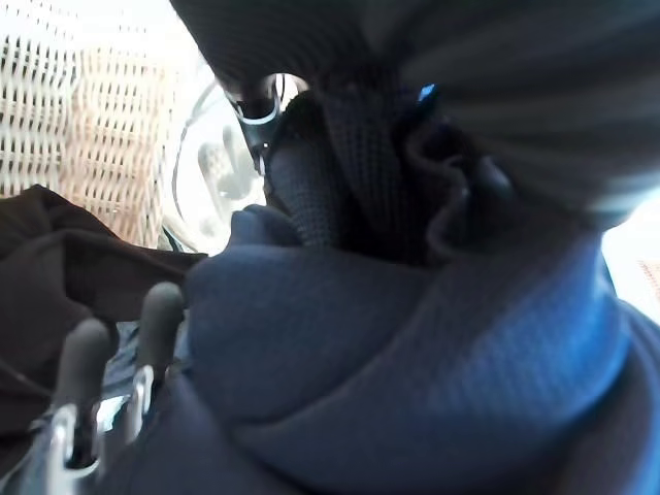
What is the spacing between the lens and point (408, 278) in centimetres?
6.3

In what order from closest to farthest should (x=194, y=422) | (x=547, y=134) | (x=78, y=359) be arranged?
1. (x=547, y=134)
2. (x=194, y=422)
3. (x=78, y=359)

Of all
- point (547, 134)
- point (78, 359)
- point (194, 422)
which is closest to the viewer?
point (547, 134)

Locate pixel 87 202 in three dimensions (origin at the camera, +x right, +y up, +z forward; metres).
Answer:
(-0.175, 0.044, 0.225)

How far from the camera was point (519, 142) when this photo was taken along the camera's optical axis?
0.057 metres

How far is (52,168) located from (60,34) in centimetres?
8.5

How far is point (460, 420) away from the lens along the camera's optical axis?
0.171 ft

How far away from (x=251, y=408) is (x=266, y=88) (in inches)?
3.19

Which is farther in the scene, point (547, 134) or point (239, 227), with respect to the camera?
point (239, 227)

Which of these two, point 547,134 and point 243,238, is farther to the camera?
point 243,238

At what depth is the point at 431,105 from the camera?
67 mm

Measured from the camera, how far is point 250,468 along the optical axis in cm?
6.7

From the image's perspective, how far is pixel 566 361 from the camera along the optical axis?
52mm

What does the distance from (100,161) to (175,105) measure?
0.066 m

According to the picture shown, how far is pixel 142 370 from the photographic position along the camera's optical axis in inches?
4.04

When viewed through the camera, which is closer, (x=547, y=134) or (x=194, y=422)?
(x=547, y=134)

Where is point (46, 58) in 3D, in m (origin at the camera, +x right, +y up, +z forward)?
(-0.183, 0.130, 0.199)

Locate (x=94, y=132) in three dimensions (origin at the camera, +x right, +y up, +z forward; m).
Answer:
(-0.170, 0.093, 0.225)

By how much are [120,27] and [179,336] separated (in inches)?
9.54

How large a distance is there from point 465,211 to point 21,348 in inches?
8.45

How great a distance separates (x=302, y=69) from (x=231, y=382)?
0.073 meters

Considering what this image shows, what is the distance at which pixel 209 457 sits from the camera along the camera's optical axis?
69mm

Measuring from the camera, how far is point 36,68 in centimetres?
19.5
